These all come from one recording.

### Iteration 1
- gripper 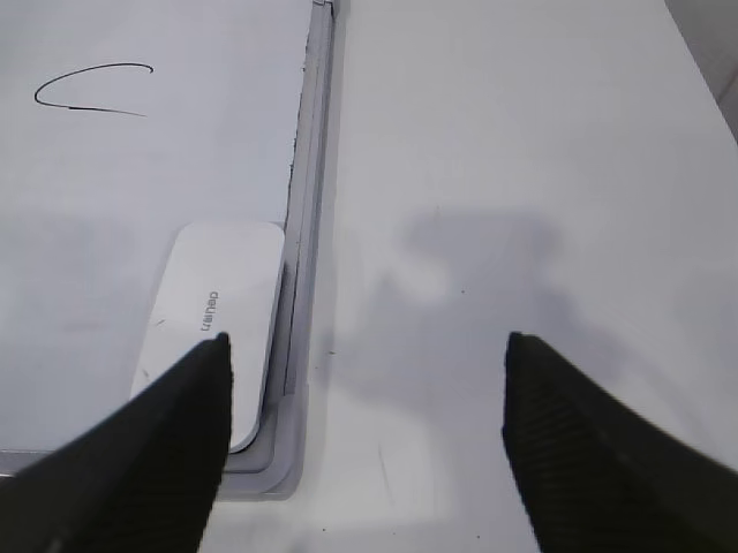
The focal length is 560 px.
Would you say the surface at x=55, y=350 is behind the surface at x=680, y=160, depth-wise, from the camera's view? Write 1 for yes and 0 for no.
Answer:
0
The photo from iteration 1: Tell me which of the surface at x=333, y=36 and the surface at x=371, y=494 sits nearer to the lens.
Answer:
the surface at x=371, y=494

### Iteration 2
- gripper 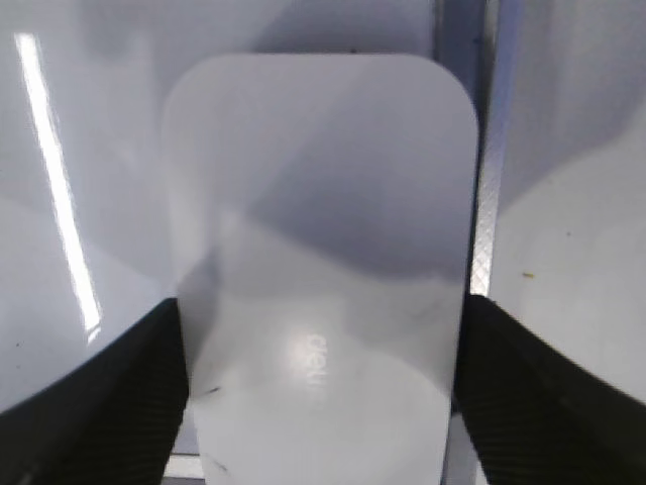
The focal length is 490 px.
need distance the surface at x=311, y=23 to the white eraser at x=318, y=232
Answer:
1.9 inches
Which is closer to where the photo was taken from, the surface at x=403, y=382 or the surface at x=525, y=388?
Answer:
the surface at x=525, y=388

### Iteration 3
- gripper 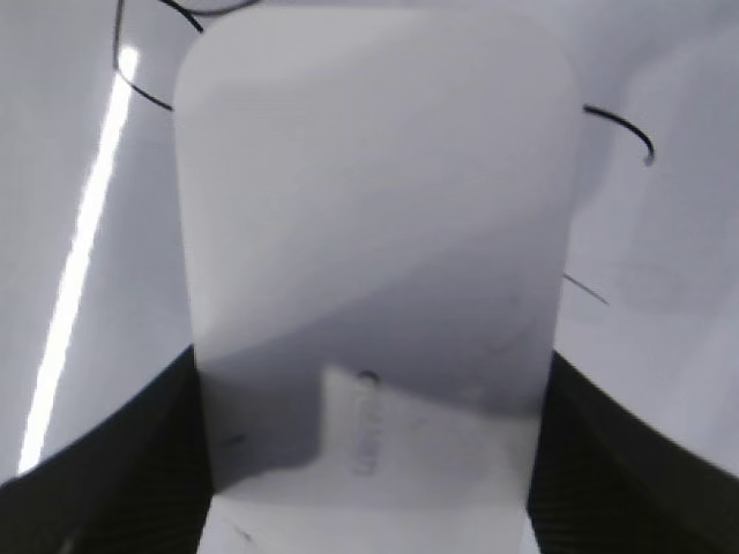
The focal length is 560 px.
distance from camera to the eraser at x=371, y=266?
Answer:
3.6 inches
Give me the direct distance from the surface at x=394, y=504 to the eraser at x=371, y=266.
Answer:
1.9 inches
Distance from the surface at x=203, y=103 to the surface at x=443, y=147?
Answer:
1.5 inches

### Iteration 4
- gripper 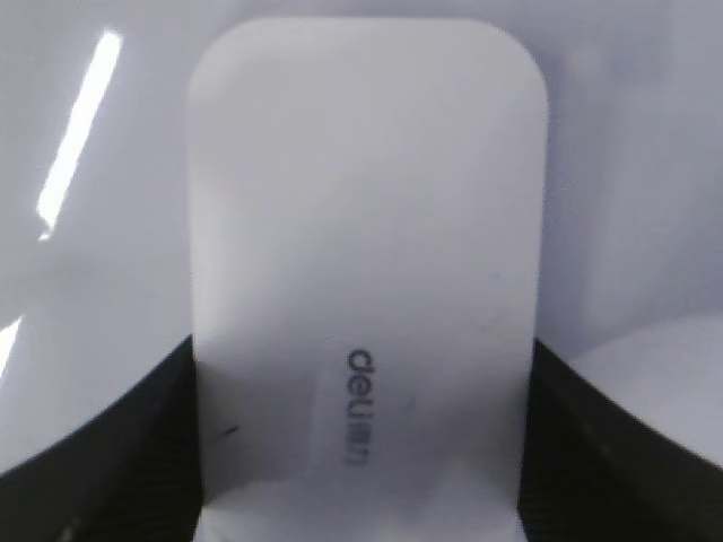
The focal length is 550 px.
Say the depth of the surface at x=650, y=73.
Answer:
4.3 inches
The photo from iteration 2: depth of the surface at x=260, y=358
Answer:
4.4 inches
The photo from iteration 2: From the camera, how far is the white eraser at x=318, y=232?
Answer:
4.0 inches

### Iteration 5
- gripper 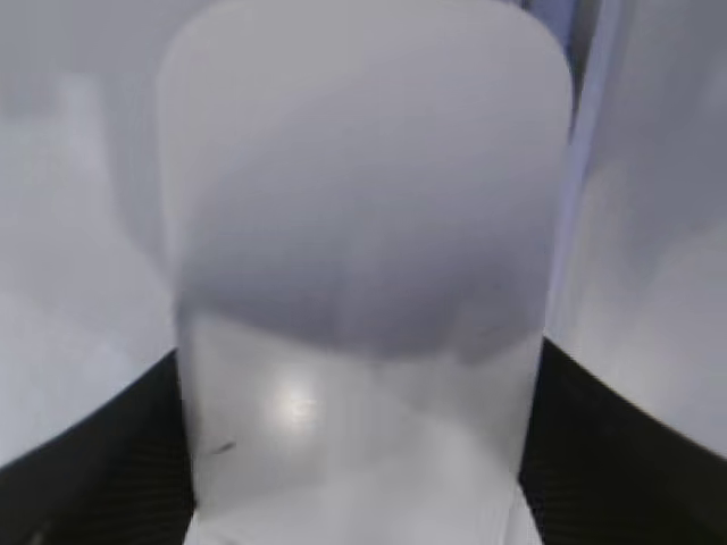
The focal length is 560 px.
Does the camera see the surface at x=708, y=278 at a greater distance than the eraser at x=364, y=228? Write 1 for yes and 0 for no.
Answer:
1
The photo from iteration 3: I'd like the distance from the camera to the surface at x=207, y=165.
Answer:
3.5 inches
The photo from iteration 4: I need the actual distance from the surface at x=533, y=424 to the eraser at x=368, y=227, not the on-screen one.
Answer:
1.7 inches
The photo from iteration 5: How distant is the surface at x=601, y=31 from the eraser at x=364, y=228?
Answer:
2.7 inches
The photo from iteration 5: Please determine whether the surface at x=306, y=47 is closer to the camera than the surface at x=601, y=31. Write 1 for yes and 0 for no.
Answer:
1
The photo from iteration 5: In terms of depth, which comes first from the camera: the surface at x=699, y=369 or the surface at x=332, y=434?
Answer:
the surface at x=332, y=434
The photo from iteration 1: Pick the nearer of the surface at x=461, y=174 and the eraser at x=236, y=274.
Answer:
the eraser at x=236, y=274
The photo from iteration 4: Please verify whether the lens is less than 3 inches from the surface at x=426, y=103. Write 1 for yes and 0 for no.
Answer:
0
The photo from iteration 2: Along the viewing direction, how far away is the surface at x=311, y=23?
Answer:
4.5 inches
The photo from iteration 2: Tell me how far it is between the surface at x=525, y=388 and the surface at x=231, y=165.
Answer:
2.6 inches
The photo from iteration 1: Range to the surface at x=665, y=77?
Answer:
18.6 inches
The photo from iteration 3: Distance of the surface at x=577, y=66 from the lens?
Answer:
7.6 inches
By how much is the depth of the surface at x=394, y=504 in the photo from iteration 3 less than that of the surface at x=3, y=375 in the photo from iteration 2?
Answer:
2.1 inches
